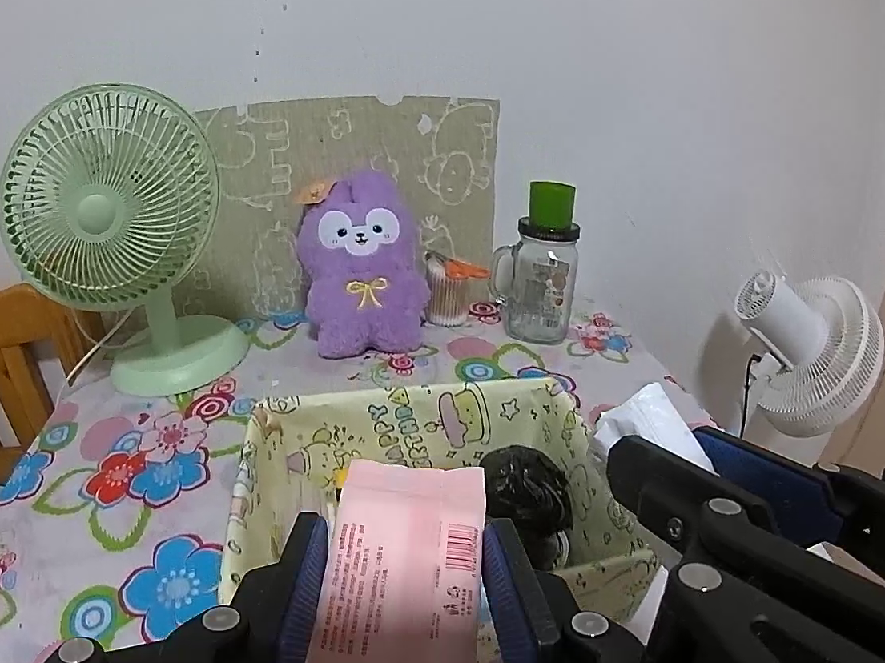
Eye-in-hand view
Which would a tape measure from the camera show a smaller reading for, the pink pack or the purple plush?
A: the pink pack B: the purple plush
A: the pink pack

Which would a lidar pulse from the camera bounce back from later: the pink pack or the purple plush?
A: the pink pack B: the purple plush
B: the purple plush

Scanning the photo from top to bottom, which of the pink pack or the purple plush would you reach last?
A: the pink pack B: the purple plush
A: the pink pack

